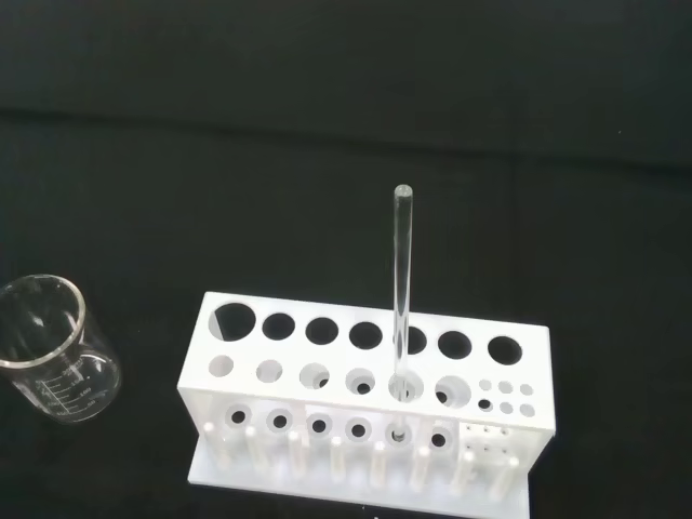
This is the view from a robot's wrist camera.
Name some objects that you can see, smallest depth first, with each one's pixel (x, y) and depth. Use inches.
white test tube rack: [284, 397], 15.7 in
clear glass beaker: [52, 350], 18.6 in

